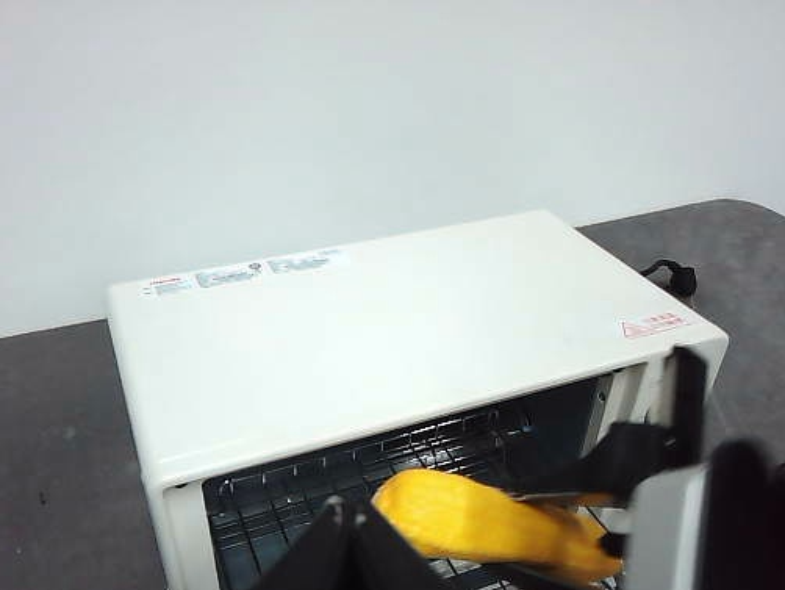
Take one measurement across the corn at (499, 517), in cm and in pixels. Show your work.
True size ≈ 3.5 cm
Edges: (492, 561), (504, 491)
Apparent size = √((504 − 492)² + (561 − 491)²) = 71 px
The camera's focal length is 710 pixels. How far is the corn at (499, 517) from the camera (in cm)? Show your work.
Distance from the camera = focal length × true size ÷ apparent size = 710 × 3.5 ÷ 71 = 35.0 cm
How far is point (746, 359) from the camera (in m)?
0.747
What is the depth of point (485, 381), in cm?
40.0
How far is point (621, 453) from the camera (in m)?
0.315
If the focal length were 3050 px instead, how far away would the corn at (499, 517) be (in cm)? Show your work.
Distance from the camera = focal length × true size ÷ apparent size = 3050 × 3.5 ÷ 71 = 150.4 cm
